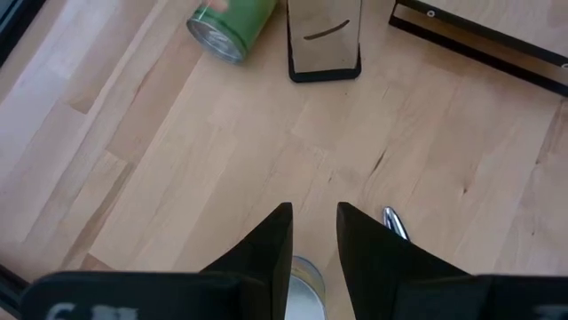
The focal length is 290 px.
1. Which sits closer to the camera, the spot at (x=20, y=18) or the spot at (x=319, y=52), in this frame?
The spot at (x=319, y=52).
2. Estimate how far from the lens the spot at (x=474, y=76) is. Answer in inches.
~12.0 inches.
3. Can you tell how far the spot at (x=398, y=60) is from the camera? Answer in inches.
~12.4 inches.
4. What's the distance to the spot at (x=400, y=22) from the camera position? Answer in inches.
~12.7 inches.
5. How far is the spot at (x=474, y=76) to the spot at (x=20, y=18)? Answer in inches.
~21.7 inches.
